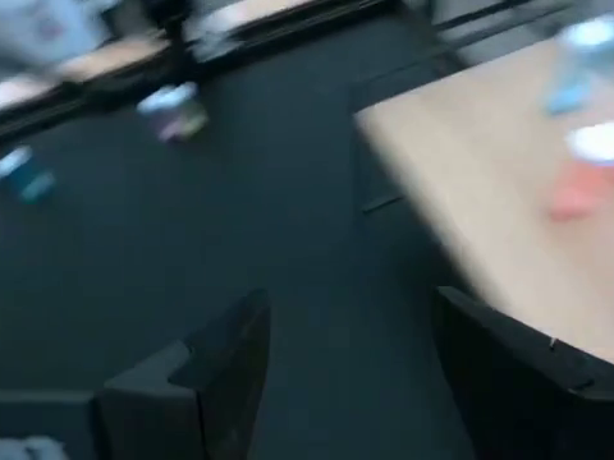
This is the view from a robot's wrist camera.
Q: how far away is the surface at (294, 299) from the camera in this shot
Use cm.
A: Maybe 43.2 cm.
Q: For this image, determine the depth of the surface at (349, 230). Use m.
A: 0.467 m from the camera.
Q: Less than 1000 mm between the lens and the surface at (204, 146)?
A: yes
